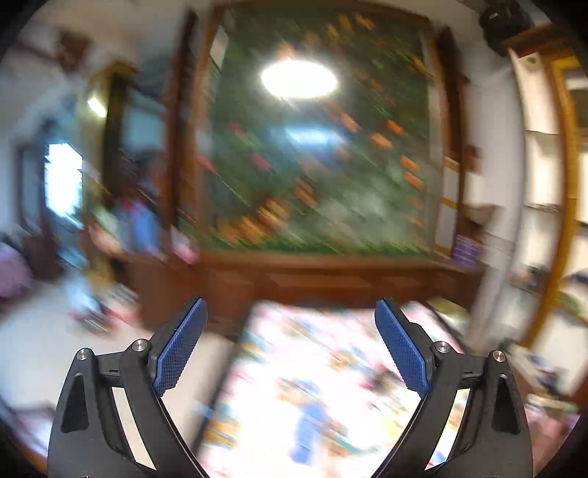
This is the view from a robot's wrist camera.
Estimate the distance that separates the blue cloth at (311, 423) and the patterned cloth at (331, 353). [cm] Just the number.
27.5
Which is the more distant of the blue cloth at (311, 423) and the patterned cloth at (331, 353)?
patterned cloth
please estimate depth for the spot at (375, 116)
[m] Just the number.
1.280
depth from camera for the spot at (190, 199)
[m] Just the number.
1.423
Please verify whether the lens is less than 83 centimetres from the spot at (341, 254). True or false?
false
